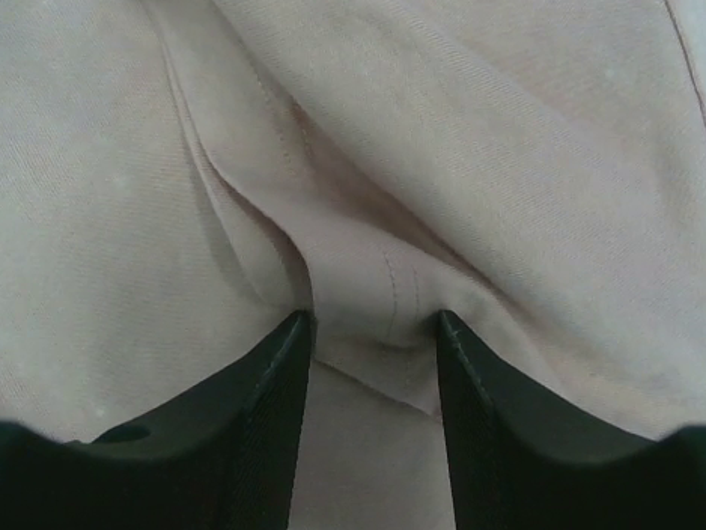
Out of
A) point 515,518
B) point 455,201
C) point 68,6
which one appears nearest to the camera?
point 515,518

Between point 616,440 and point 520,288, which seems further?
point 520,288

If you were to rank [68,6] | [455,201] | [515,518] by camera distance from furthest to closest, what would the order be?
[68,6] → [455,201] → [515,518]

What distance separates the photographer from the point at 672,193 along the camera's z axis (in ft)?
0.51

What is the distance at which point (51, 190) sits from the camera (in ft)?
0.51

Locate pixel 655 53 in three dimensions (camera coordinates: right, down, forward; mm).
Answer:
(82, -58, 155)

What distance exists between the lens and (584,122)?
0.15 meters

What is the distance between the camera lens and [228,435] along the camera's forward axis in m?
0.07

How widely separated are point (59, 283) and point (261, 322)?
0.176 ft

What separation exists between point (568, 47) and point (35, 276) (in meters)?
0.15

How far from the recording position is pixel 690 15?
6.09 inches

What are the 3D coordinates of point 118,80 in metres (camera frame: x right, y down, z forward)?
(-0.062, -0.049, 0.156)

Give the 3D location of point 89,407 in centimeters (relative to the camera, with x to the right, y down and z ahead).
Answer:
(-6.9, 3.7, 15.7)

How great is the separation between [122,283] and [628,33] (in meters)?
0.15

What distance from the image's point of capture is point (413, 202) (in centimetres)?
13.7

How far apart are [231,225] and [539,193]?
0.249ft

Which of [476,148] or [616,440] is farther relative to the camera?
[476,148]

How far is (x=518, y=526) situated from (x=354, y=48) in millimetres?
98

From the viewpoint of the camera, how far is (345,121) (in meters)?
0.13

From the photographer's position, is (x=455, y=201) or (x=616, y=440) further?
(x=455, y=201)

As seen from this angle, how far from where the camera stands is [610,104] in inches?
6.11

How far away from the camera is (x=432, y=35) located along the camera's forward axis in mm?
129

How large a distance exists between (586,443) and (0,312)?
148 mm
